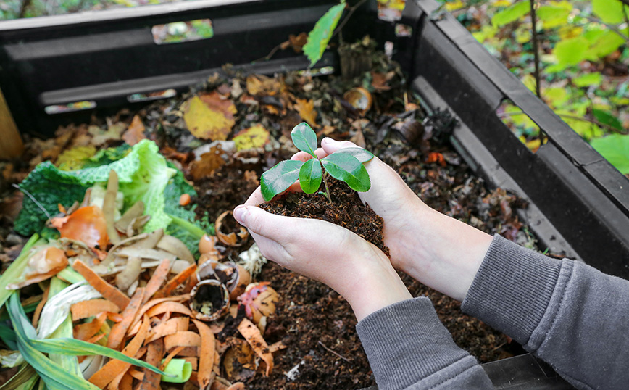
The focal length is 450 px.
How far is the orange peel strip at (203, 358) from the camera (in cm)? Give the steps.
Edges: (196, 319), (202, 389)
Real size ~ 8.0 cm
Size in the image = sqrt((202 - 196)**2 + (389 - 319)**2) = 70 px
Depth = focal length * real size / size in the image = 450 * 8.0 / 70 = 51.4 cm
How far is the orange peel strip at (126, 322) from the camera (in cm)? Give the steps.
Edges: (143, 287), (110, 347)
Real size ~ 8.0 cm
Size in the image = sqrt((143 - 110)**2 + (347 - 287)**2) = 68 px
Depth = focal length * real size / size in the image = 450 * 8.0 / 68 = 52.9 cm
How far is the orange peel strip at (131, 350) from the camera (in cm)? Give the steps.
Edges: (148, 318), (91, 382)
Real size ~ 9.1 cm
Size in the image = sqrt((148 - 91)**2 + (382 - 318)**2) = 86 px
Depth = focal length * real size / size in the image = 450 * 9.1 / 86 = 47.6 cm
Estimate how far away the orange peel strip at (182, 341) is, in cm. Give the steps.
Edges: (164, 342), (200, 337)
Real size ~ 4.2 cm
Size in the image = sqrt((200 - 164)**2 + (342 - 337)**2) = 36 px
Depth = focal length * real size / size in the image = 450 * 4.2 / 36 = 52.5 cm
